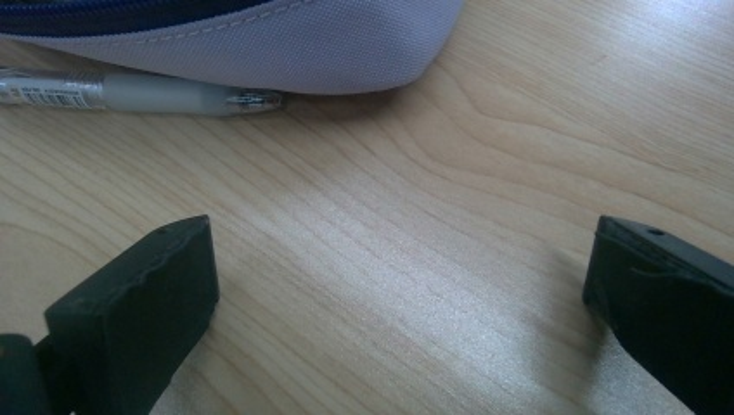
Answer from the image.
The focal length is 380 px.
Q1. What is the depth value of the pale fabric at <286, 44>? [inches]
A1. The pale fabric at <286, 44> sits about 3.5 in away.

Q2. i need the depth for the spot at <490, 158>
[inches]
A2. 4.5 in from the camera.

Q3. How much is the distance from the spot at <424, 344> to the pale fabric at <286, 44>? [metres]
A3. Roughly 0.080 m in a straight line.

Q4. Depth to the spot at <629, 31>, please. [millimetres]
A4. Depth: 139 mm.

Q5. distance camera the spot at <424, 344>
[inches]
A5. About 3.6 in.

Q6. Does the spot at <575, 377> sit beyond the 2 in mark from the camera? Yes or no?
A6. Yes.

